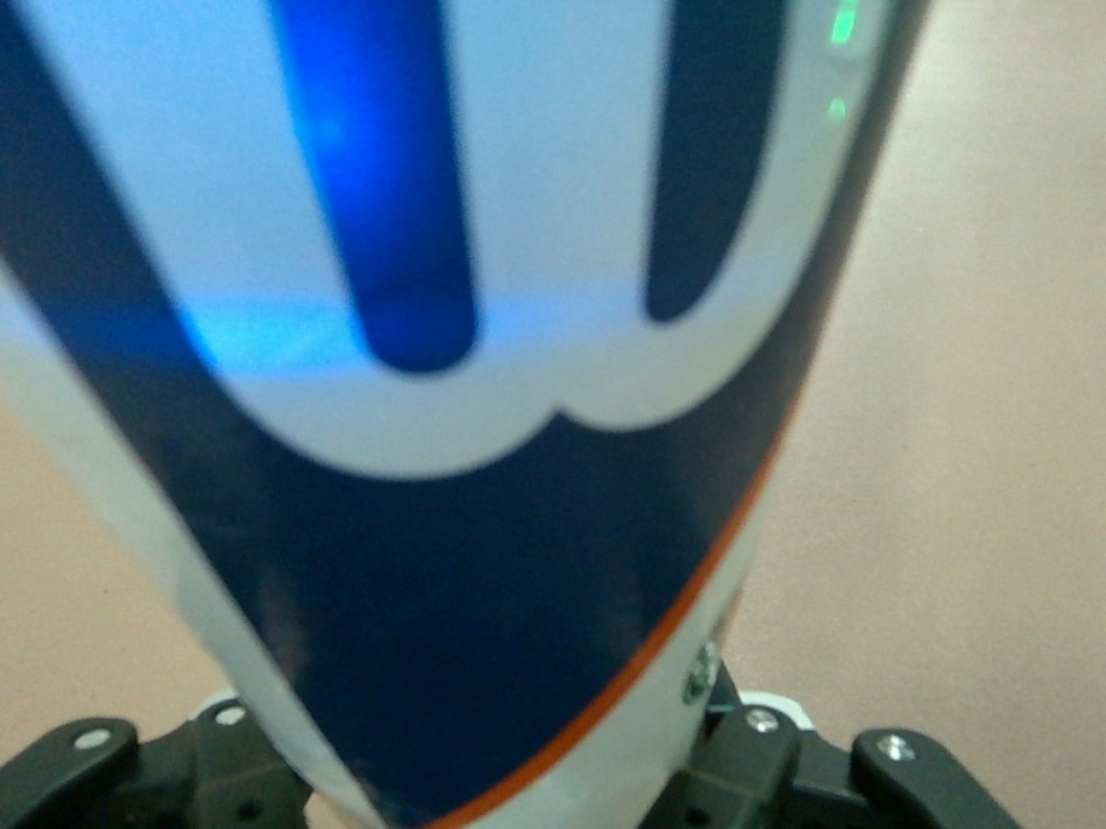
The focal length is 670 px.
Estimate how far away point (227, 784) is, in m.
0.089
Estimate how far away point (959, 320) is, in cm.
31.5
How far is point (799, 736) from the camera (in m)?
0.109
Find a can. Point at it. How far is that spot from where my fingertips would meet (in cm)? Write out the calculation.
Where the fingertips would meet: pixel (516, 675), depth ≈ 16.4 cm
Can: pixel (519, 432), depth ≈ 5.4 cm
Ahead = object depth − fingertip depth = 5.4 − 16.4 = -11.0 cm
Right of the fingertips ≈ 0.7 cm
Down from the fingertips ≈ -6.1 cm
Distance = √(ahead² + right² + down²) = √((-11.0)² + 0.7² + (-6.1)²) = 12.6 cm
